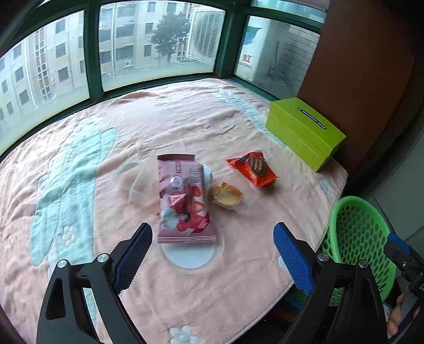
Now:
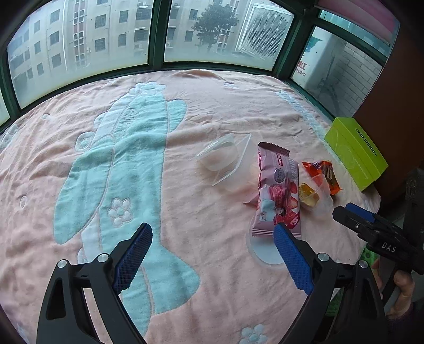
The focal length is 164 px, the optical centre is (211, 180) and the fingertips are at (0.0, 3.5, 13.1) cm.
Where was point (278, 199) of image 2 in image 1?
[178, 206]
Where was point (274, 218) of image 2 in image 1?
[178, 225]
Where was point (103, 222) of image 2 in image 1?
[59, 245]
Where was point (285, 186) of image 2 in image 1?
[183, 193]
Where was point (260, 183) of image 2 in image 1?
[160, 194]
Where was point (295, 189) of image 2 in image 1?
[199, 192]
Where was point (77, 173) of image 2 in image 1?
[40, 211]
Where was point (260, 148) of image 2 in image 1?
[160, 161]
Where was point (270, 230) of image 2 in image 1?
[178, 236]
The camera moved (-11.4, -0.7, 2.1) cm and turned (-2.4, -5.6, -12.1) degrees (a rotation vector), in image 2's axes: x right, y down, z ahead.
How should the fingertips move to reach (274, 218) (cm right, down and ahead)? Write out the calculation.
Match in image 1: (178, 225)
Lens distortion: too large to triangulate
Depth by eye ≈ 19.2 cm
Right of the camera ≈ 8.0 cm
Down from the camera ≈ 4.9 cm
From the fingertips = (right, down, depth) - fingertips = (8.0, 4.9, 19.2) - (0.0, 3.5, 13.1) = (8.0, 1.4, 6.1) cm
If I closed now, would that point be between the fingertips? no
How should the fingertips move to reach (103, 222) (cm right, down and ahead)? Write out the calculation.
Match in image 1: (59, 245)
Lens distortion: too large to triangulate
Depth by eye ≈ 17.2 cm
Right of the camera ≈ -13.9 cm
Down from the camera ≈ 5.4 cm
From the fingertips = (right, down, depth) - fingertips = (-13.9, 5.4, 17.2) - (0.0, 3.5, 13.1) = (-13.9, 1.9, 4.1) cm
If I closed now, would that point be between the fingertips? no
